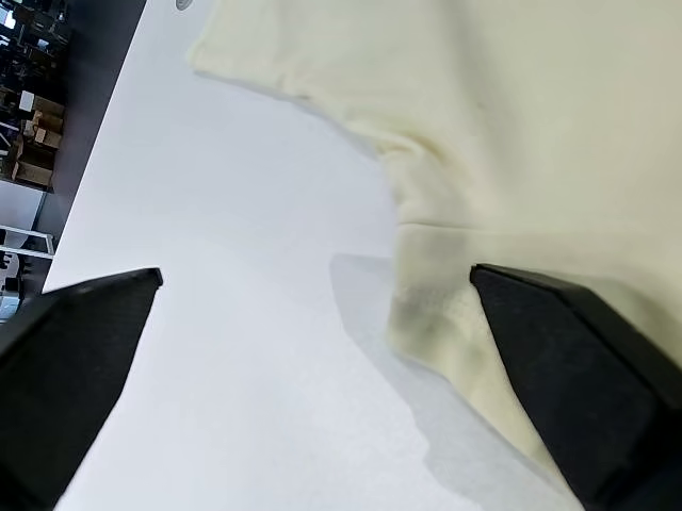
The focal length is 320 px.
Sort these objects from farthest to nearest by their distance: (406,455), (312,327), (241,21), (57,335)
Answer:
(241,21) → (312,327) → (406,455) → (57,335)

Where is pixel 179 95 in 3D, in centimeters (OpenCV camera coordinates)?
(-13.6, -14.9, 27.4)

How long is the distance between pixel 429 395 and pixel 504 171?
8.0 cm

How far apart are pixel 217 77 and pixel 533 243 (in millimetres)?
246

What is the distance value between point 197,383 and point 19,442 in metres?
0.155

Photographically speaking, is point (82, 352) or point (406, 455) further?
point (406, 455)

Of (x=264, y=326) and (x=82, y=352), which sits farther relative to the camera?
(x=264, y=326)

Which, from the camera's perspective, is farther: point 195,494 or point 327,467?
point 195,494

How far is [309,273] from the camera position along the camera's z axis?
0.519ft

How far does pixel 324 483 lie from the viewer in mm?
133

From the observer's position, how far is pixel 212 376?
0.189m

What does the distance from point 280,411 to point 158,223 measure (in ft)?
0.641

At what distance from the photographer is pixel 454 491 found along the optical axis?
0.102 metres

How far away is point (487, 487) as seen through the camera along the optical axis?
0.096 meters

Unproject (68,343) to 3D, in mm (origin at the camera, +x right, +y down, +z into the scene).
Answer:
(-53, 14, 63)

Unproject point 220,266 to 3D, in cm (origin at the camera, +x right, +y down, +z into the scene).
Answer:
(-7.6, -0.2, 20.3)

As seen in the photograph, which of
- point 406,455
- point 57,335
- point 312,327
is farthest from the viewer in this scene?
point 312,327

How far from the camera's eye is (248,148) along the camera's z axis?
0.675 ft

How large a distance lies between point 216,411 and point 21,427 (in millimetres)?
141

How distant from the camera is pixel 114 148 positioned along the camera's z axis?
35.0cm

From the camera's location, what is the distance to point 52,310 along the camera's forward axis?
60 millimetres

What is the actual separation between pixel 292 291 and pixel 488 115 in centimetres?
11.1

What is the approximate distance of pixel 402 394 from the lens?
118 millimetres
